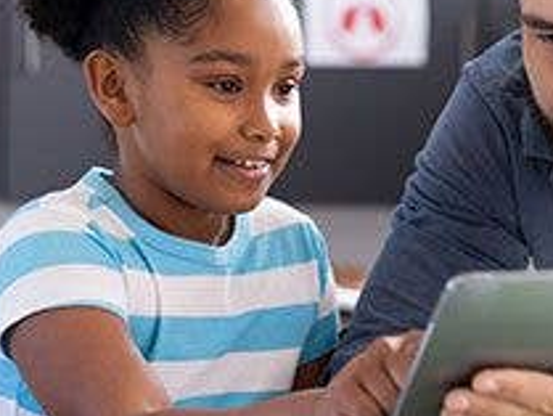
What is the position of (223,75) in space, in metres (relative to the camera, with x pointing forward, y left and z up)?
(1.85, 0.04, 0.11)

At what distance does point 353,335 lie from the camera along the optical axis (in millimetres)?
1921

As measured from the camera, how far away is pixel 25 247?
5.64ft

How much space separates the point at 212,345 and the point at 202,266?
0.07m

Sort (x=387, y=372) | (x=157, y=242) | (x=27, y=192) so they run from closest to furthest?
(x=387, y=372) < (x=157, y=242) < (x=27, y=192)

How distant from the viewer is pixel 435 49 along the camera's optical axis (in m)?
6.19

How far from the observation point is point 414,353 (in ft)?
4.28

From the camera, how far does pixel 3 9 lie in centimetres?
570

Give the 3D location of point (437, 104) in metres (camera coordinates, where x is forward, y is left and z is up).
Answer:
(6.21, -0.44, 0.28)

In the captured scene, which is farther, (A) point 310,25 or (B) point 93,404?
(A) point 310,25

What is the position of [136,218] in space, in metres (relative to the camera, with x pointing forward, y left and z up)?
(1.84, 0.11, -0.01)

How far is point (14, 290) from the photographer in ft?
5.53

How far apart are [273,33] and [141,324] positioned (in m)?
0.26

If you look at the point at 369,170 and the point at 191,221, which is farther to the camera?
the point at 369,170

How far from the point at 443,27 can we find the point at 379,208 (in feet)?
1.73

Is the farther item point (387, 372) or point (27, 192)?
point (27, 192)

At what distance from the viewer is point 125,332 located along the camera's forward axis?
1.65 meters

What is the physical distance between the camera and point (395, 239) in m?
2.00

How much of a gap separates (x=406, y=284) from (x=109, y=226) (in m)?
0.27

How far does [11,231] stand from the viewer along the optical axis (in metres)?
1.75

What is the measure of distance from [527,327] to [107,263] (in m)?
0.59

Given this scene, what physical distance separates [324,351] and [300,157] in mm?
4075

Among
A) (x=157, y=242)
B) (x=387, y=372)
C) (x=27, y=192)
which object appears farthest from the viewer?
(x=27, y=192)
